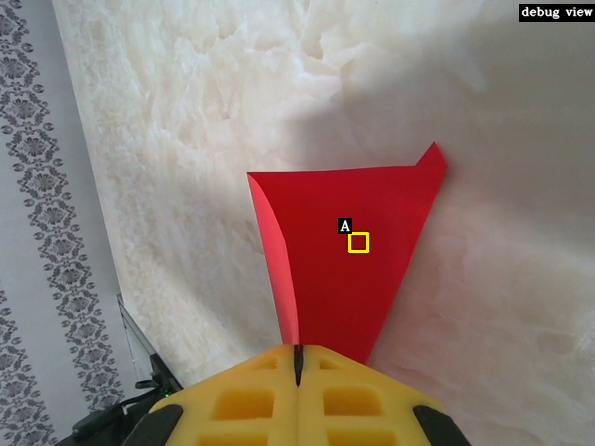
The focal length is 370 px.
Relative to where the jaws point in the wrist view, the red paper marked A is 1.6 centimeters up.
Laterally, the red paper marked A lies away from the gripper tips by 1.9 centimeters to the right.
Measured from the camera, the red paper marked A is 11.9 centimeters away.
